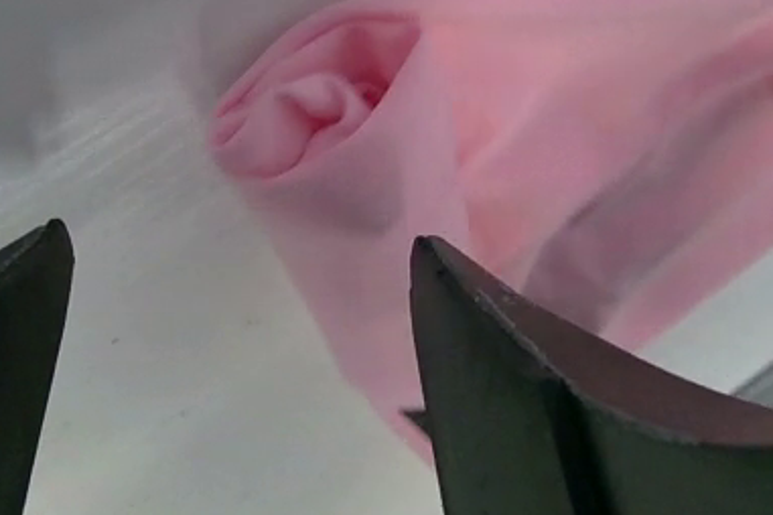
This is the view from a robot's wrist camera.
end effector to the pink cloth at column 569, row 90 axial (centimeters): 6.6
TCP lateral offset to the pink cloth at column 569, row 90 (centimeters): 8.3 right
